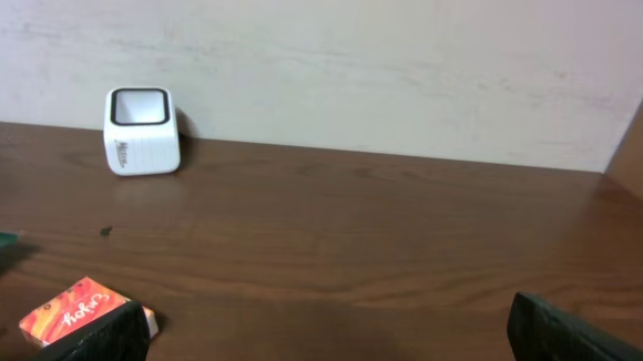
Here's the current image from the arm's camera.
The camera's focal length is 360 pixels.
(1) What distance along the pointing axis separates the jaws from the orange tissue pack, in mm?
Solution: 134 millimetres
